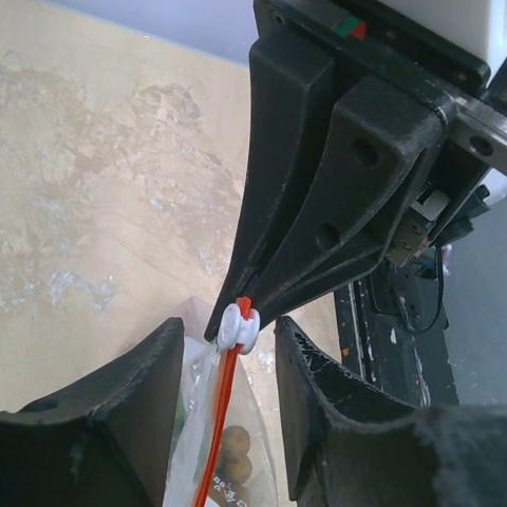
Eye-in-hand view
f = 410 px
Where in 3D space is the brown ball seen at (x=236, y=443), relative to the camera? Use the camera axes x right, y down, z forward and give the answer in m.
(-0.013, 0.157, 0.345)
